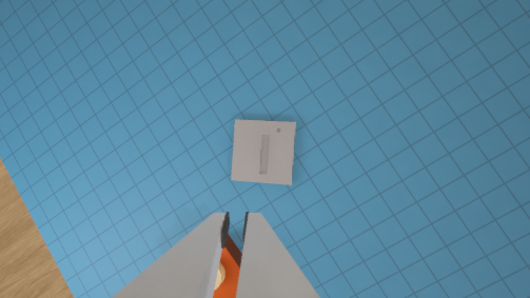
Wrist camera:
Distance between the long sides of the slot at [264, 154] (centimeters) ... 1.0
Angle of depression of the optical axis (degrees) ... 80
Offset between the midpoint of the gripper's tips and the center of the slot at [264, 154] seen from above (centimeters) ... 5.2
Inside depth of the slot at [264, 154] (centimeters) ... 0.4
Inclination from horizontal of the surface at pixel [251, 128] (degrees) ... 0
